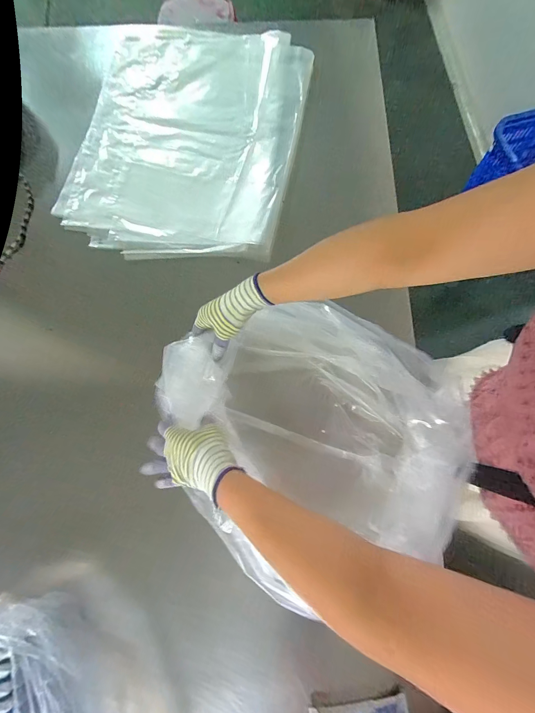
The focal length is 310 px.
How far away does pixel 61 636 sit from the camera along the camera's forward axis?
437mm

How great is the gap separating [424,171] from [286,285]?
150.2 cm

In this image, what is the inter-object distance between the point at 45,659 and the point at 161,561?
0.171 metres

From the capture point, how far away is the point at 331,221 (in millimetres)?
1028

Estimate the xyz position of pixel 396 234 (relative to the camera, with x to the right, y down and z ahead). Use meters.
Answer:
(0.132, -0.125, 0.315)

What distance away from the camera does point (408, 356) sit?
462 mm

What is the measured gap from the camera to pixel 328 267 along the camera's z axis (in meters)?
0.362

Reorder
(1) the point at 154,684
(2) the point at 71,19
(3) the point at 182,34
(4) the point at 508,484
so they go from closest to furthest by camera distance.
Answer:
(4) the point at 508,484, (1) the point at 154,684, (3) the point at 182,34, (2) the point at 71,19

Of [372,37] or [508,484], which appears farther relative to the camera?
[372,37]

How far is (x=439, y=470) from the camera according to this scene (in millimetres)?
412

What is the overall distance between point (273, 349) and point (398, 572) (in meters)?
0.382

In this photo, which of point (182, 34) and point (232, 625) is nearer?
point (232, 625)

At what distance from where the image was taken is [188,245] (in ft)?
2.044

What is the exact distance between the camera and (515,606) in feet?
0.652

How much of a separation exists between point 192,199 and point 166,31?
1.466ft

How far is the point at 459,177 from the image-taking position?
1.471 meters

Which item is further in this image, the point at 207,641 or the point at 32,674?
the point at 207,641

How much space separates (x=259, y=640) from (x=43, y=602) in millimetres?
329

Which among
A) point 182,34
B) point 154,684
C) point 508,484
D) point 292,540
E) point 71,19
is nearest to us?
point 292,540

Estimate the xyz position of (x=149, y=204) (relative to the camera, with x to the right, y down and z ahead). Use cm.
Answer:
(-24.4, -31.5, 64.0)

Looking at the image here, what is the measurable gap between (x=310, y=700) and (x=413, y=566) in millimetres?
403

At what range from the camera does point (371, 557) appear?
0.833ft

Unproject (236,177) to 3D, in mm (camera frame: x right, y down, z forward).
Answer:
(-65, -378, 652)
